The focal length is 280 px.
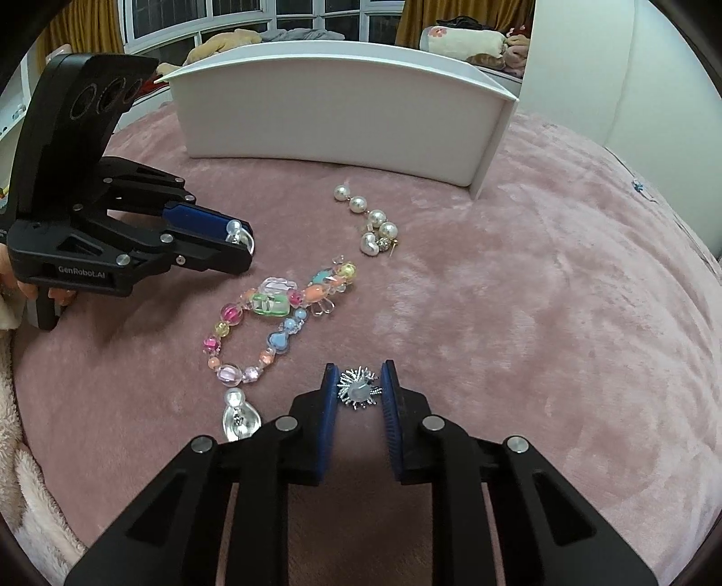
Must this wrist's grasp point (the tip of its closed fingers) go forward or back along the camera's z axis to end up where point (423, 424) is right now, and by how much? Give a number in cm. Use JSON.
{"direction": "back", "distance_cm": 5.2}

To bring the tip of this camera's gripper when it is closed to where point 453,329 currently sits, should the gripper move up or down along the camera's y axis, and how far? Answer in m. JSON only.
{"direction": "up", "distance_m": 0.022}

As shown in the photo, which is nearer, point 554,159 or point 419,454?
point 419,454

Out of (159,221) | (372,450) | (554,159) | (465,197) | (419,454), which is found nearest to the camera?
(419,454)

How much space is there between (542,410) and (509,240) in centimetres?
11.7

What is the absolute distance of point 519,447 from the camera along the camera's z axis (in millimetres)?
62

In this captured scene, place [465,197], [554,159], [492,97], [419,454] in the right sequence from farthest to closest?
[554,159] → [465,197] → [492,97] → [419,454]

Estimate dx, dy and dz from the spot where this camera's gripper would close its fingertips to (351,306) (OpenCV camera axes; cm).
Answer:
(-0.6, -3.3, 1.2)

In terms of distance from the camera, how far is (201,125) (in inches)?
7.17

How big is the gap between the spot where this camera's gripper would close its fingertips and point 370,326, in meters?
0.02

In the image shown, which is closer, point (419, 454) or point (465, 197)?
point (419, 454)

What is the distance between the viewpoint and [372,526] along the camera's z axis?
8.1cm

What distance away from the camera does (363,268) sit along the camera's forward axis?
0.507 ft

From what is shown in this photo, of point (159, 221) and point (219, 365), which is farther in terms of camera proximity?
point (159, 221)

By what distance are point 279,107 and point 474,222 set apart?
0.17 m

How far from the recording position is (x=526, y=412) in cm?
10.5

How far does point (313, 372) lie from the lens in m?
0.12

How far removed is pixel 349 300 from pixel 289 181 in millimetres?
123

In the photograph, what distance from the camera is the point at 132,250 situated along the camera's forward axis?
0.10m

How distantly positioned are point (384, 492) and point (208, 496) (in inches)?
2.69

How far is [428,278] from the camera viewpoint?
152mm

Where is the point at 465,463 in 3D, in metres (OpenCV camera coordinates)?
(0.028, 0.043, 0.060)

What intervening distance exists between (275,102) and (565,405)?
273 mm

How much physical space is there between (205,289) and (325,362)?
83 mm

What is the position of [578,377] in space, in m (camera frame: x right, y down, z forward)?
(0.117, 0.042, 0.111)

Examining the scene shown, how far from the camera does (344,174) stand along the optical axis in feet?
0.69

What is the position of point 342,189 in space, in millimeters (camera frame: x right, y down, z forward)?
(-13, -78, 184)
